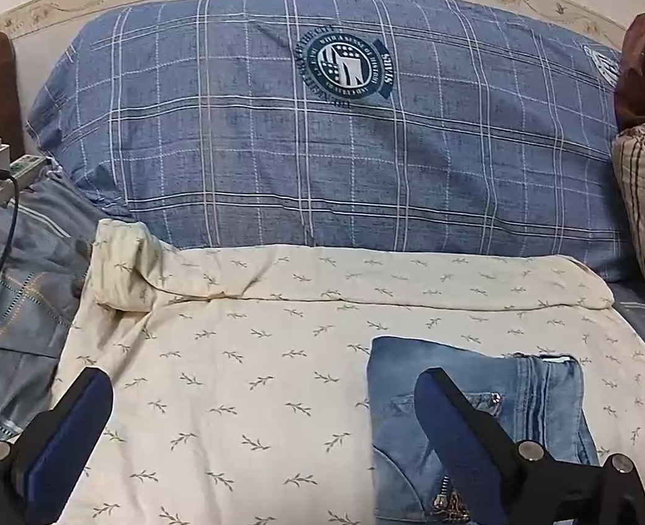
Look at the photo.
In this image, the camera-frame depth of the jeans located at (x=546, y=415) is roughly 26.8 centimeters.
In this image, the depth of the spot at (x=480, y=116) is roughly 55.6 centimeters.
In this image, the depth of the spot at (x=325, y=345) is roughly 42.4 centimeters.
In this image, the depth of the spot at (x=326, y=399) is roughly 35.7 centimeters.
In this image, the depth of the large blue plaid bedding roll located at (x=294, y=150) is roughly 55.4 centimeters.
